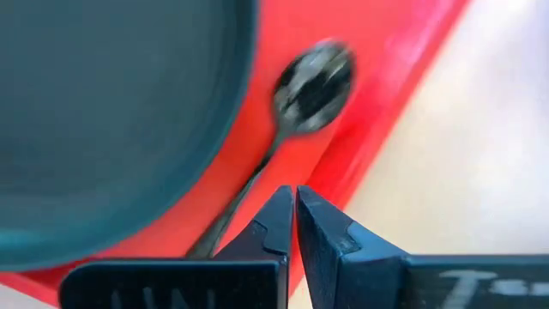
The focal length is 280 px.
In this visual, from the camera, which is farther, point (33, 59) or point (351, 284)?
point (33, 59)

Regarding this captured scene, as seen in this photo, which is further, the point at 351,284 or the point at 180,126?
the point at 180,126

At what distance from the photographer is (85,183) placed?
0.18m

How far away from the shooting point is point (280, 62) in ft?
0.59

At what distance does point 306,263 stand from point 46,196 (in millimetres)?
182

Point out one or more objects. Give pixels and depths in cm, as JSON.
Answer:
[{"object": "dark spoon", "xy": [310, 76], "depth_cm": 18.0}, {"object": "plate", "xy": [112, 112], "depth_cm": 17.2}]

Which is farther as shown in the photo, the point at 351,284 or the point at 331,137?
the point at 331,137

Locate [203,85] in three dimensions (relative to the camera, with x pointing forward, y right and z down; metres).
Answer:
(0.176, -0.044, -0.043)

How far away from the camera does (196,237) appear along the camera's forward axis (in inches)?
7.77

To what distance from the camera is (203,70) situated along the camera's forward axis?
0.17 m

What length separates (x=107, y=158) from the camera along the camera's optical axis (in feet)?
0.58

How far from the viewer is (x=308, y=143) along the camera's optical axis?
192 millimetres

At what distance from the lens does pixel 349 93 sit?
189 mm

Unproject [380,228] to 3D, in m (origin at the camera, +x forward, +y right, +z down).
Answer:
(0.206, 0.079, 0.055)

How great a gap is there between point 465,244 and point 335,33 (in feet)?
0.60

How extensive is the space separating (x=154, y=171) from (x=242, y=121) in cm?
6.6

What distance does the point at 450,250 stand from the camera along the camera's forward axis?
0.21 metres

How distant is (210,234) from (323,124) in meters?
0.11
